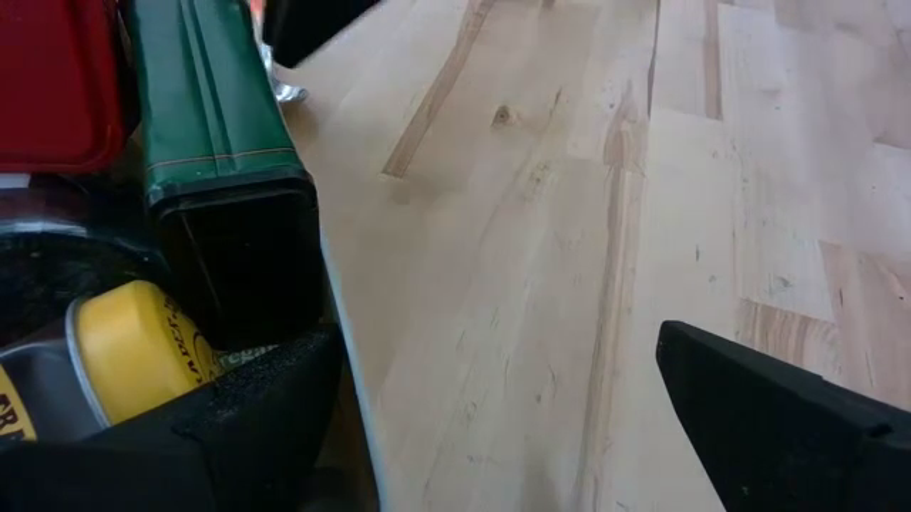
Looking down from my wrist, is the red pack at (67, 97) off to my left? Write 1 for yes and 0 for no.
1

